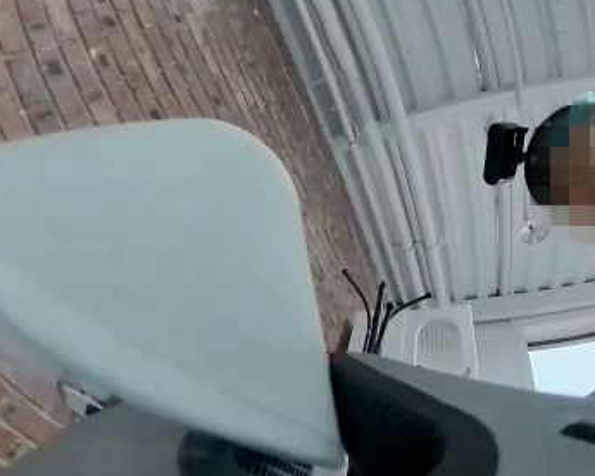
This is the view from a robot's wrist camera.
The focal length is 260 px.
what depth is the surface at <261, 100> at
roughly 93.7 cm
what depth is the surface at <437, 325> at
roughly 102.0 cm
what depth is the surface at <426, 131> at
roughly 150.6 cm
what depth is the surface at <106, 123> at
roughly 45.6 cm
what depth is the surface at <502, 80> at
roughly 113.2 cm
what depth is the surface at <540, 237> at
roughly 120.0 cm
